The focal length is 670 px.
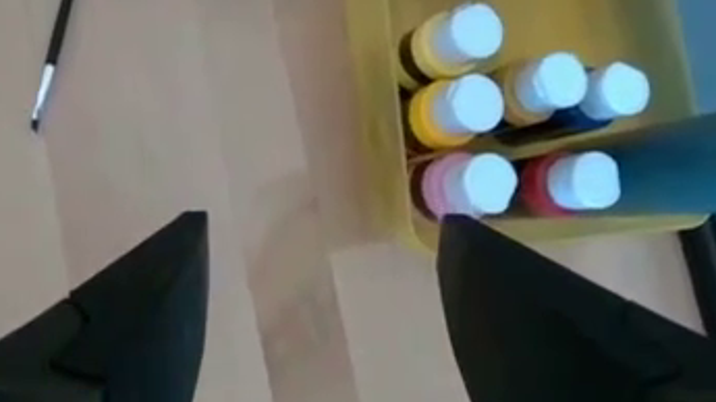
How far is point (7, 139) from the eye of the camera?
13.03 inches

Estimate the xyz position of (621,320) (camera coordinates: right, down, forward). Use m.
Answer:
(0.027, 0.012, 0.076)

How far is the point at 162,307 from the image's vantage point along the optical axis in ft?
0.248

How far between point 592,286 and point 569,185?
0.864 feet

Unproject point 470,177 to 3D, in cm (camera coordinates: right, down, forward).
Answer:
(4.9, -1.1, 31.3)

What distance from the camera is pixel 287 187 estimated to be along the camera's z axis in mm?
384

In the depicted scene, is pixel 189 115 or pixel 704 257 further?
pixel 704 257

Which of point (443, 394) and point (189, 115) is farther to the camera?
point (443, 394)

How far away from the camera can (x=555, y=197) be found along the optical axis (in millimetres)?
350

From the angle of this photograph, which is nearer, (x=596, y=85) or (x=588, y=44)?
(x=596, y=85)

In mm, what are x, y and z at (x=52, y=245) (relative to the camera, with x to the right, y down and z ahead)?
(-158, 24, 337)

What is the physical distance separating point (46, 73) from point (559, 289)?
12.82 inches

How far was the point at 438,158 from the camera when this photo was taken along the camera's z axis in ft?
1.122

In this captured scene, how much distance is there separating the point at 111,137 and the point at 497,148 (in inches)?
8.46

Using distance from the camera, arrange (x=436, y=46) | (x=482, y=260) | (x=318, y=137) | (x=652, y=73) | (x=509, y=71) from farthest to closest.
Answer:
(x=652, y=73) → (x=318, y=137) → (x=509, y=71) → (x=436, y=46) → (x=482, y=260)

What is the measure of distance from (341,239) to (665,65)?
0.224 meters

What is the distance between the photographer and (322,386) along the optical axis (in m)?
0.386

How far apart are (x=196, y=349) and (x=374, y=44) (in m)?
0.287

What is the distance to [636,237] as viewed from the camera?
46.5 cm

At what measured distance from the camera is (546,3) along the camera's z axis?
45.4 centimetres

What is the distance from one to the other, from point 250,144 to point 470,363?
29.4 centimetres

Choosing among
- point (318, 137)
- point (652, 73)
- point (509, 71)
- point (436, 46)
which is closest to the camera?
point (436, 46)

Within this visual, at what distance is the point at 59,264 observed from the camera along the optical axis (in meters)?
0.338
